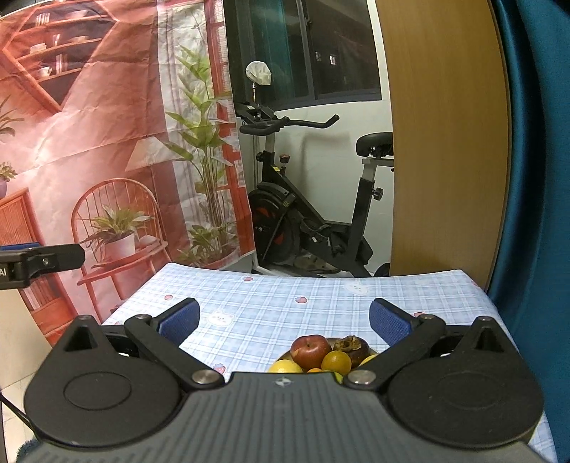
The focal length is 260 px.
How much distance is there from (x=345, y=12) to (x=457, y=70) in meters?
1.110

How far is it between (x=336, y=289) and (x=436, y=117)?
0.473 metres

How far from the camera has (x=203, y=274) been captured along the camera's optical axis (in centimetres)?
74.2

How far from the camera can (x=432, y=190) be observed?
57.5cm

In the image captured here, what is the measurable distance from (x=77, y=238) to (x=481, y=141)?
1.304 meters

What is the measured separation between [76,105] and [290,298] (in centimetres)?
100.9

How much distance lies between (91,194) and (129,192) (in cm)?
17.0

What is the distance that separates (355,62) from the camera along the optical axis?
119.4cm

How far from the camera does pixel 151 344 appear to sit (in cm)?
6.6

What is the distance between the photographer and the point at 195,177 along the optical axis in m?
1.155

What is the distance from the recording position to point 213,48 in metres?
1.037

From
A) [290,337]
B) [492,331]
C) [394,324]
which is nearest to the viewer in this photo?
[492,331]

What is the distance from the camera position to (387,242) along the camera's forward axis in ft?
4.445

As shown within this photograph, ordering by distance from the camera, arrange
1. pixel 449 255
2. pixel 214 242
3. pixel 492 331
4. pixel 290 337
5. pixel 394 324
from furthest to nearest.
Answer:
pixel 214 242, pixel 449 255, pixel 290 337, pixel 394 324, pixel 492 331

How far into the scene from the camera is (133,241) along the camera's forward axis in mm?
987

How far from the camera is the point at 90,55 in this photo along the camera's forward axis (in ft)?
2.097

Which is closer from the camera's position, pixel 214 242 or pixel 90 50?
pixel 90 50

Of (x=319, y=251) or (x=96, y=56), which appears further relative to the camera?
(x=319, y=251)

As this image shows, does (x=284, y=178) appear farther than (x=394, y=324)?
Yes

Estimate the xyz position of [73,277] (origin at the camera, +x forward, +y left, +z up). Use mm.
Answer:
(798, 824, -174)

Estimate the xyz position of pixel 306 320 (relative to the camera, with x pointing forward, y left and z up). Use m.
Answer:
(0.512, -0.049, -0.175)

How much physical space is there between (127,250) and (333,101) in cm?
125.7

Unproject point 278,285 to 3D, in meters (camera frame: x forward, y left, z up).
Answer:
(0.648, 0.008, -0.129)
